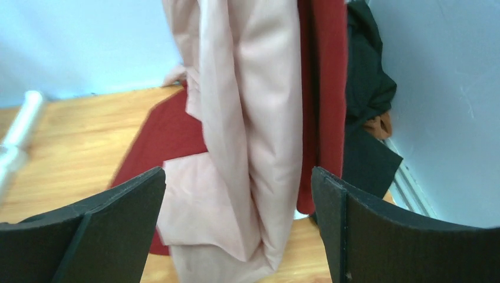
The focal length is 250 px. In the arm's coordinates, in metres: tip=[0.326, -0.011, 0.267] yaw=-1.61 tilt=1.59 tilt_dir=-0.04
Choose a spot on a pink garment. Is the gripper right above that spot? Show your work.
Pink garment: at (226, 217)
Spot straight below the gripper: (254, 260)
Offset right in the picture ~ -0.039 m
Offset up in the picture ~ 0.067 m
Picture right, in the arm's axes = (cos(yaw), sin(yaw)) = (cos(-1.61), sin(-1.61)) = (-0.039, -0.999)
Picture up, in the arm's axes = (-sin(yaw), cos(yaw)) = (0.999, -0.039)
Move = offset right * picture right + offset up * picture up = -0.039 * (-0.039, -0.999) + 0.067 * (0.999, -0.039) = (0.068, 0.036) m
Target = tip + move = (0.326, -0.011) + (0.068, 0.036) = (0.394, 0.025) m
Length of the move = sqrt(0.068**2 + 0.036**2) = 0.077 m
Lined up (within 0.02 m)? 0.077 >= 0.02, so no
